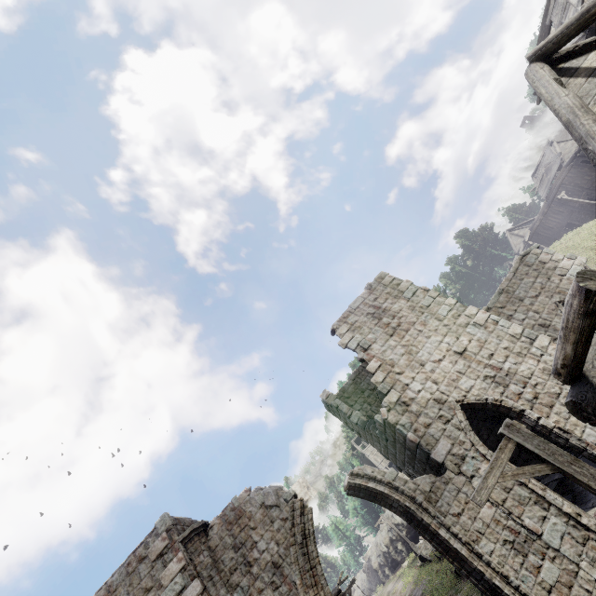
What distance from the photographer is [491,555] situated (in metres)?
7.68

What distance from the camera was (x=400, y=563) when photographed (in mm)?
37906

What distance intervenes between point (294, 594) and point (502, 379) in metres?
9.13

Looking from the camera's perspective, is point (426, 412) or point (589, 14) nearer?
point (589, 14)

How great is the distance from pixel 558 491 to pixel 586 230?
74.4ft

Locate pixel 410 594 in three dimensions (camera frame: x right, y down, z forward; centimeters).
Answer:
(926, 2448, 2459)

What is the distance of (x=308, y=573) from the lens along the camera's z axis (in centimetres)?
825

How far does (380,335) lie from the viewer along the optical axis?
12570 mm

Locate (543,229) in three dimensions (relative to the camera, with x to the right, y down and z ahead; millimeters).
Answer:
(32577, -9087, 39562)

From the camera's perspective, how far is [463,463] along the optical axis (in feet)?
29.6

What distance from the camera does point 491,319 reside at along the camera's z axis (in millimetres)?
11766

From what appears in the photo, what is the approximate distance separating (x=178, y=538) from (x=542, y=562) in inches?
395

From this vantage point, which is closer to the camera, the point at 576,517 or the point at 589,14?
the point at 589,14

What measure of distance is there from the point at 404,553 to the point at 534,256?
4018 cm

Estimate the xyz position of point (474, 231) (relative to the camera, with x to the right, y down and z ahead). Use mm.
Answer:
(37030, -13972, 62531)

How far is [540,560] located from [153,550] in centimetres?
1076

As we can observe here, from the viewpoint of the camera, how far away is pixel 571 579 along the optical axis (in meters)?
7.09

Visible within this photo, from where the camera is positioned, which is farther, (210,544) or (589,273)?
(210,544)

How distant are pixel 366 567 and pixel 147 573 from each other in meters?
58.7

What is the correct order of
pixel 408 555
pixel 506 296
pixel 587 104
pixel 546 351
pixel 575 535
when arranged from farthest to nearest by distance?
pixel 408 555 > pixel 506 296 > pixel 546 351 > pixel 575 535 > pixel 587 104

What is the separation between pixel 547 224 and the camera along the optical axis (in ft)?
128

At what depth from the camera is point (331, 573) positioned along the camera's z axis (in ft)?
235

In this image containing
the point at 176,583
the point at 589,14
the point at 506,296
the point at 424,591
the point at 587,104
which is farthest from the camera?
the point at 424,591
